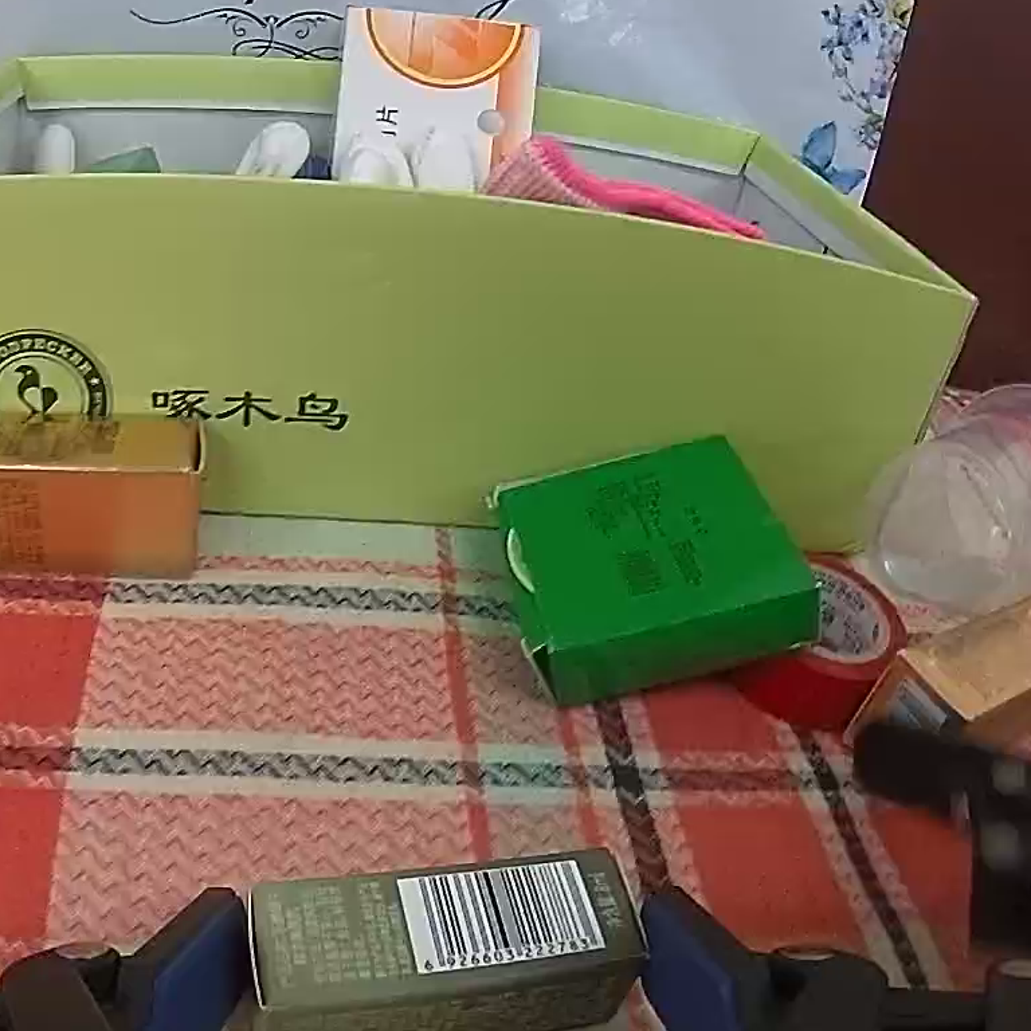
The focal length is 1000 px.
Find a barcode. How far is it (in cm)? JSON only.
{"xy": [445, 953], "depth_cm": 13.6}
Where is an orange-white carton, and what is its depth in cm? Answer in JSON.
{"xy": [438, 93], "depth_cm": 28.9}
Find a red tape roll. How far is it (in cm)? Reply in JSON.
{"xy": [827, 650], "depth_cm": 22.0}
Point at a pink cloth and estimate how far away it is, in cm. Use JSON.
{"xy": [619, 187], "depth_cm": 19.8}
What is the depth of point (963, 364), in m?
0.410
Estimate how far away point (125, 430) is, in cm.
21.2
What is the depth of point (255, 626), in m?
0.218
